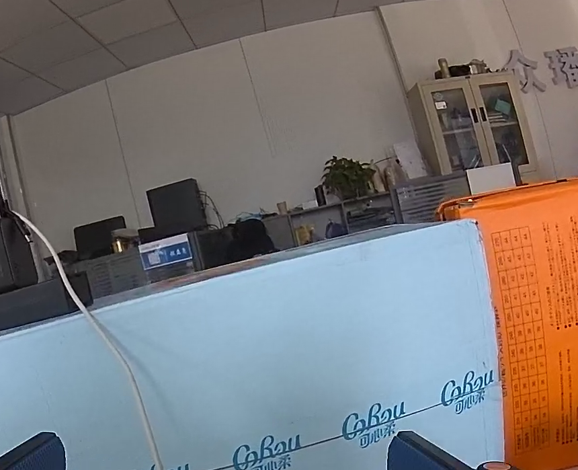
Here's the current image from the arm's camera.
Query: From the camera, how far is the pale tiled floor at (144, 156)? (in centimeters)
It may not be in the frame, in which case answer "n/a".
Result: n/a
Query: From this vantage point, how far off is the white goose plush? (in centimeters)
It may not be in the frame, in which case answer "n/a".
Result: n/a
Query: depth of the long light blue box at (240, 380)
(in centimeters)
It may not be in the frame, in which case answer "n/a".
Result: Close to 35 centimetres.
